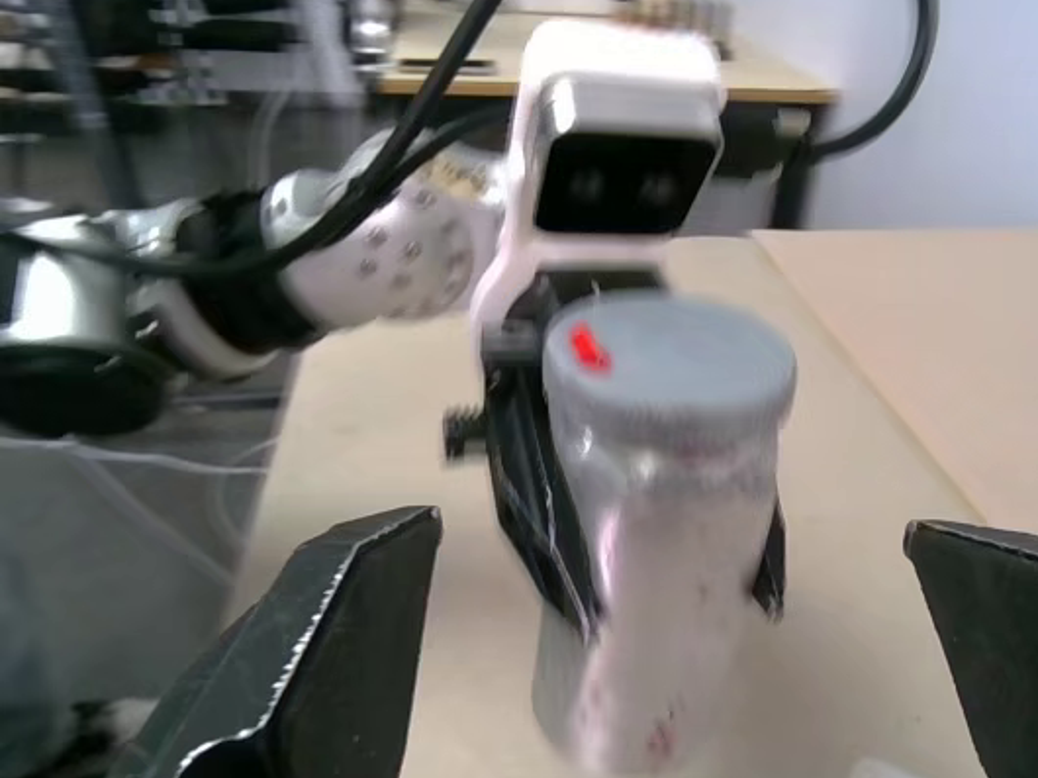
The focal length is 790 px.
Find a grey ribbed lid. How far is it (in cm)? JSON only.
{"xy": [651, 367], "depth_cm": 14.6}
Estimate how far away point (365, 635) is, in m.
0.07
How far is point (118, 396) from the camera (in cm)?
29.1
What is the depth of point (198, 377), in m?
0.31
